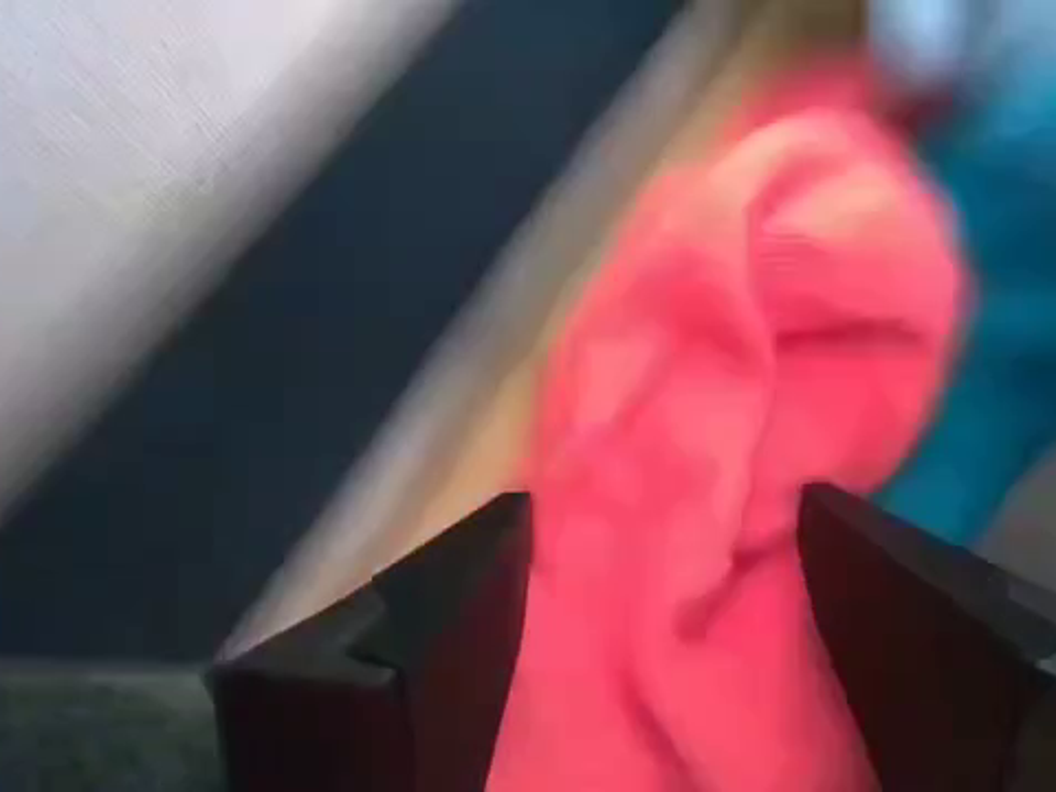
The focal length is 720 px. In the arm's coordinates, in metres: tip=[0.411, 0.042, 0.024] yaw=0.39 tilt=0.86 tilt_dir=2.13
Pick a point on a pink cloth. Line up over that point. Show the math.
Pink cloth: at (749, 359)
Spot straight below the gripper: (672, 529)
Error right in the image: about 0.014 m
Error up in the image: about 0.024 m
Image right, in the arm's axes = (cos(yaw), sin(yaw)) = (cos(0.39), sin(0.39)) = (0.925, 0.380)
Image up, in the arm's axes = (-sin(yaw), cos(yaw)) = (-0.380, 0.925)
Move = error right * image right + error up * image up = 0.014 * (0.925, 0.380) + 0.024 * (-0.380, 0.925) = (0.004, 0.028) m
Goal = tip + move = (0.411, 0.042) + (0.004, 0.028) = (0.415, 0.070) m
Distance to move = sqrt(0.004^2 + 0.028^2) = 0.028 m
Already lined up (within 0.02 m)? 0.028 >= 0.02, so no
